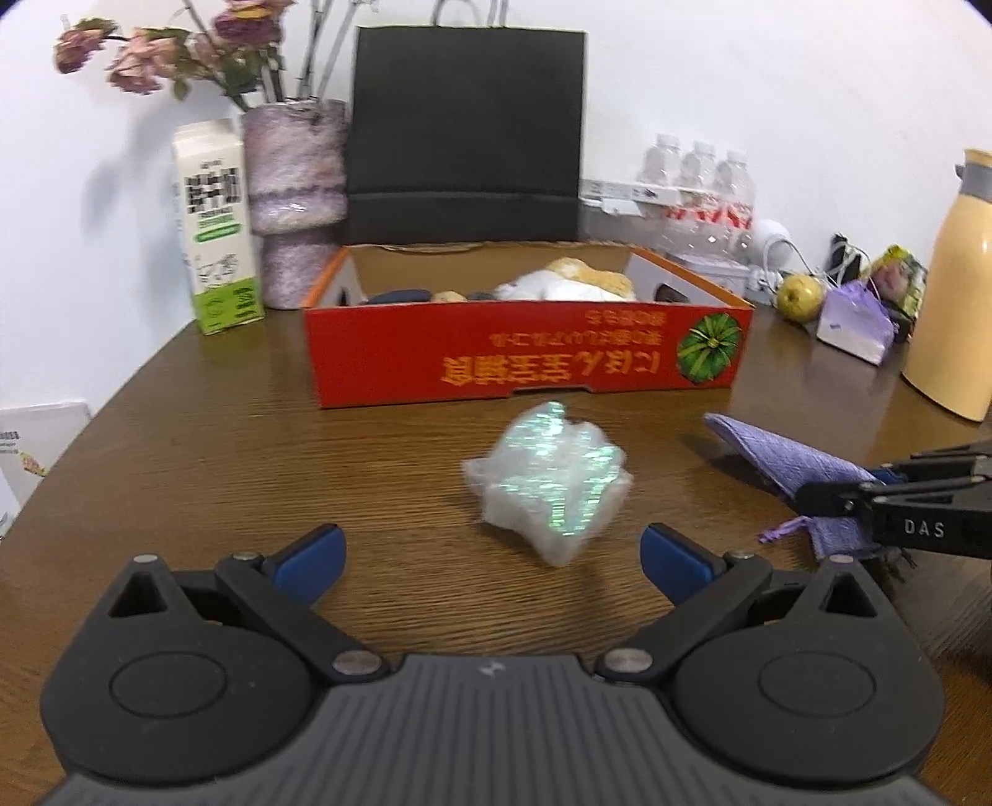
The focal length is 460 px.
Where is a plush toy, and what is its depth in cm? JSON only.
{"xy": [566, 264], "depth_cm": 44.2}
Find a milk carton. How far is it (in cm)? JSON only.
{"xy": [211, 203], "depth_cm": 36.8}
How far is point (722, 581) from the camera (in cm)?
8.2
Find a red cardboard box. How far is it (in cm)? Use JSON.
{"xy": [411, 351], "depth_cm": 28.3}
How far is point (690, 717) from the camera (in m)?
0.046
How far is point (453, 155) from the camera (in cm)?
43.3
